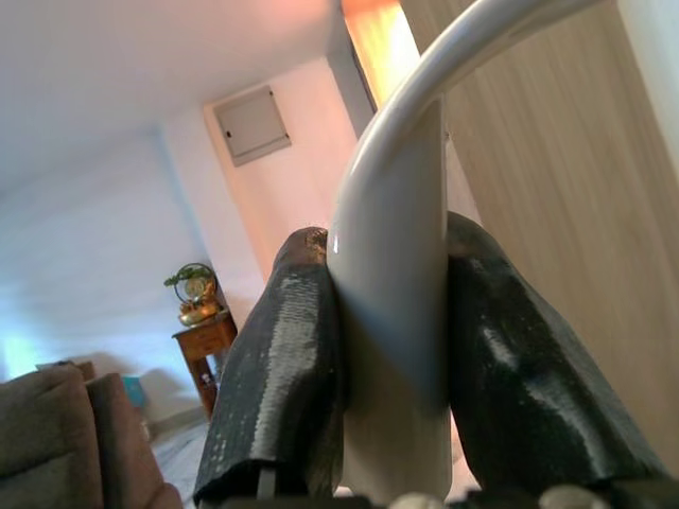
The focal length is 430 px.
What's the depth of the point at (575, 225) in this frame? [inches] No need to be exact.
The camera is 37 inches from the point at (575, 225).
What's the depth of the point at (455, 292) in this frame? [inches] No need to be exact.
The camera is 3 inches from the point at (455, 292).
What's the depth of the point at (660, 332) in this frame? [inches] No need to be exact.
The camera is 37 inches from the point at (660, 332).
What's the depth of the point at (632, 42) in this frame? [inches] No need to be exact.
The camera is 36 inches from the point at (632, 42).
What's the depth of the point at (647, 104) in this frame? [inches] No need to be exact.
The camera is 36 inches from the point at (647, 104).
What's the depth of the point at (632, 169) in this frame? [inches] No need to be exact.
The camera is 37 inches from the point at (632, 169).
